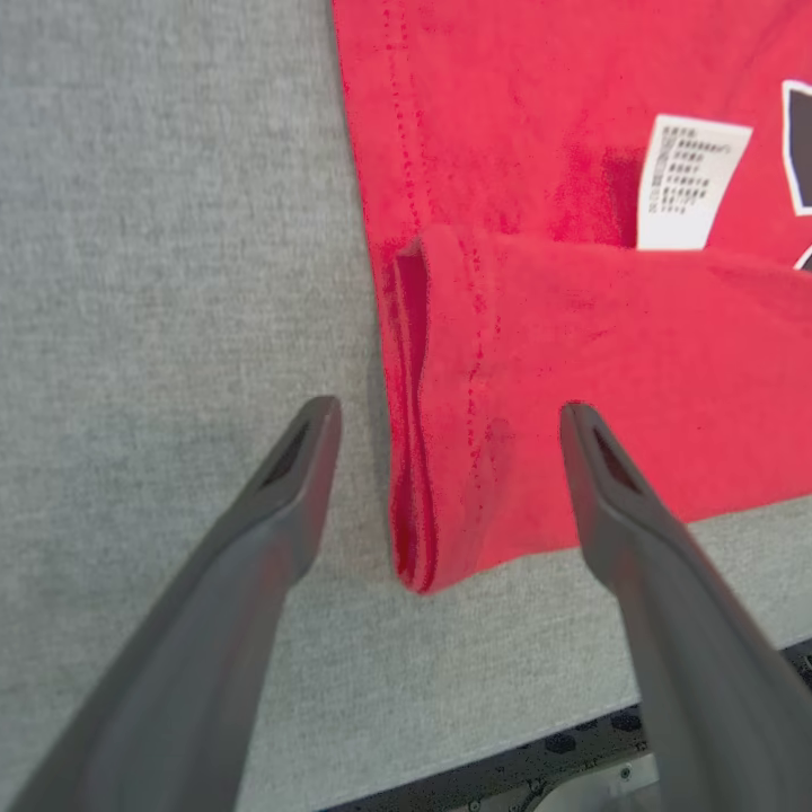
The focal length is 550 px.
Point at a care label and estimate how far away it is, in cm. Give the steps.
Location: (693, 153)
Endpoints: (670, 250), (704, 121)
Size in the image = √((704 − 670)² + (250 − 121)²) = 133 px
Actual size ≈ 3.2 cm
Distance from the camera = focal length × actual size ÷ size in the image = 550 × 3.2 ÷ 133 = 13.2 cm
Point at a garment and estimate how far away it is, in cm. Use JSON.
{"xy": [783, 381], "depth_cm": 17.0}
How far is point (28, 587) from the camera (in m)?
0.113
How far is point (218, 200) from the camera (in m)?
0.121
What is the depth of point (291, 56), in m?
0.126
